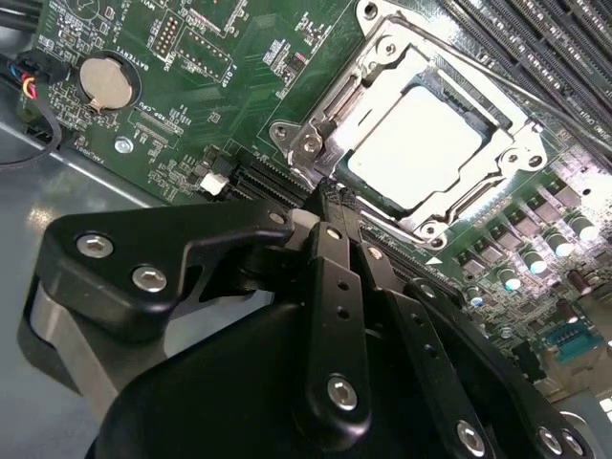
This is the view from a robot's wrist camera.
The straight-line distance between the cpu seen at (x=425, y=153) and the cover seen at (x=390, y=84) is 3.2 centimetres.
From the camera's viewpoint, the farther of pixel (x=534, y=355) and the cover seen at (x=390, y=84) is pixel (x=534, y=355).
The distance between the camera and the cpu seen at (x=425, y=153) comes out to 15.3 centimetres.
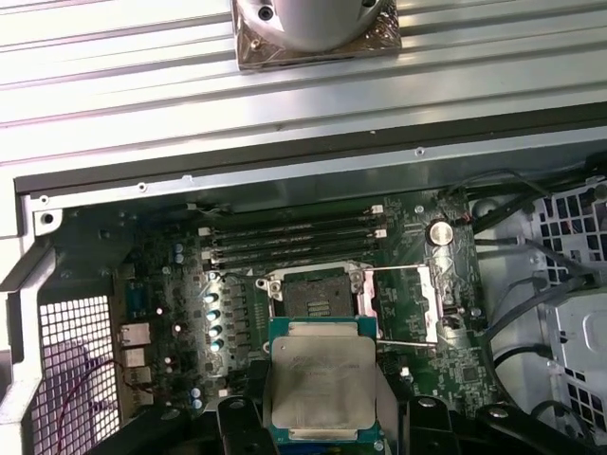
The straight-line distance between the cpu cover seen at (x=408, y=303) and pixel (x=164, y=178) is 22.9 centimetres.
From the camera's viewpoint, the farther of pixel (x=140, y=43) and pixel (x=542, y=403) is pixel (x=140, y=43).
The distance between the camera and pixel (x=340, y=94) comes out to 36.5 centimetres.
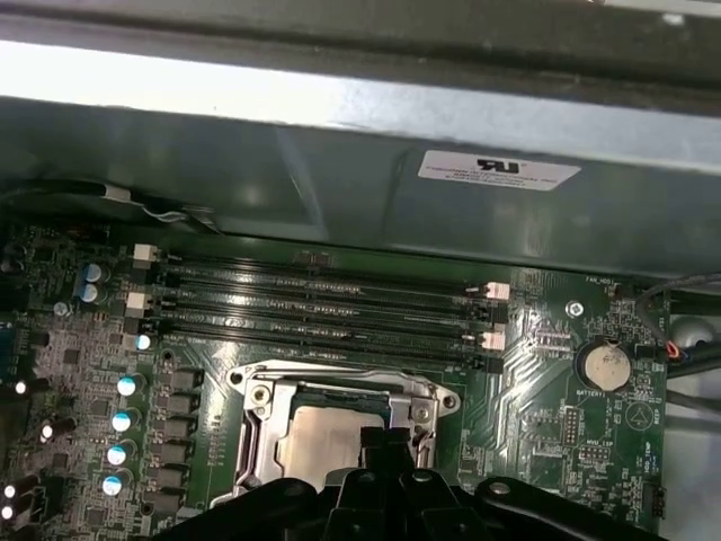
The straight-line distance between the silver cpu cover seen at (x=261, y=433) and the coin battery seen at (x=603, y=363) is 14.9 centimetres.
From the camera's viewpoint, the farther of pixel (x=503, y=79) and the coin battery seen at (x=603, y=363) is the coin battery seen at (x=603, y=363).
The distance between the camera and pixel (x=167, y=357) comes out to 19.7 centimetres.
